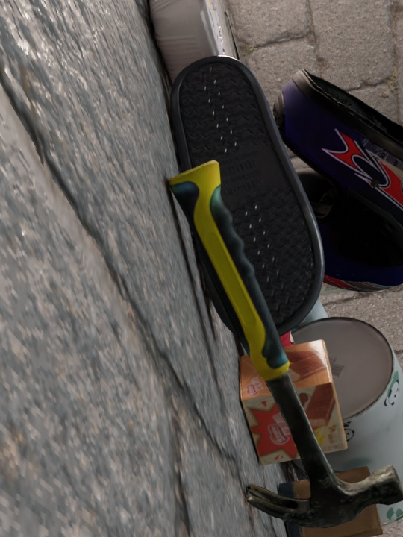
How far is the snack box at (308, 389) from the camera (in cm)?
72.5
